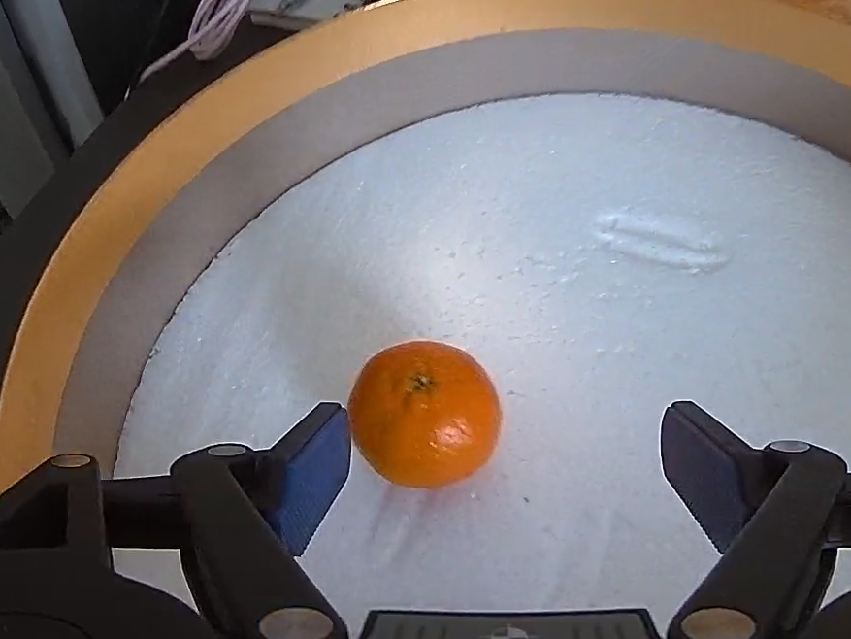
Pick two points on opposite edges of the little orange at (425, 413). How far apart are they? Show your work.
Actual size ≈ 4.4 cm
Opposite edges: (425, 340), (425, 488)
Size in pixels = 488 - 340 = 148 px
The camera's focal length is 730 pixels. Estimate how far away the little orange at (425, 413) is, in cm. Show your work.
Depth = focal length × actual size / size in pixels = 730 × 4.4 / 148 = 21.7 cm
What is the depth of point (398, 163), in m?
0.325
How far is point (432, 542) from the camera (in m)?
0.211
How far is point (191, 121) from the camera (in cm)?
26.2
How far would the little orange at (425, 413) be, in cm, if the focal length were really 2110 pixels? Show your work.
Depth = focal length × actual size / size in pixels = 2110 × 4.4 / 148 = 62.7 cm
